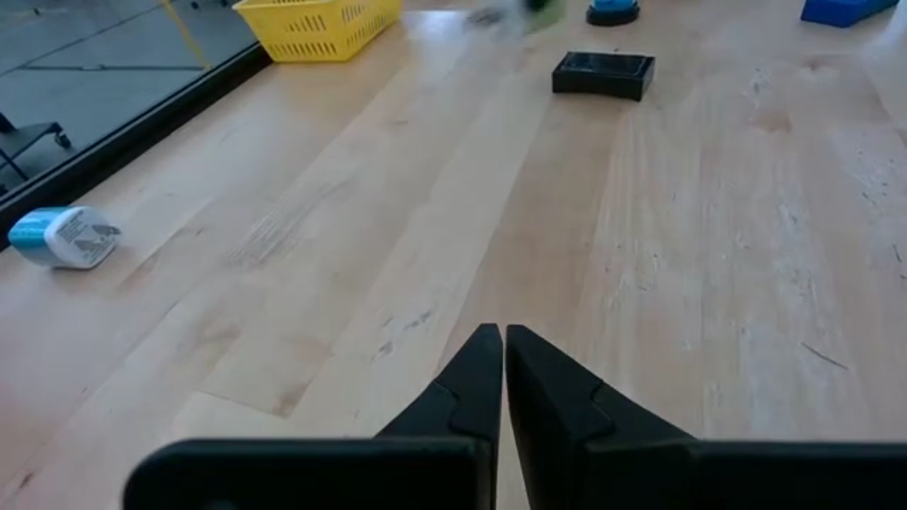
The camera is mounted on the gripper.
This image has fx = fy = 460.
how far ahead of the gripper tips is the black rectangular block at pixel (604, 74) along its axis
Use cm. 23 centimetres
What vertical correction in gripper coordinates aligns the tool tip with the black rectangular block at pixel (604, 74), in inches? up 3 inches
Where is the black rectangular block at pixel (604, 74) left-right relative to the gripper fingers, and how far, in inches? right 3 inches
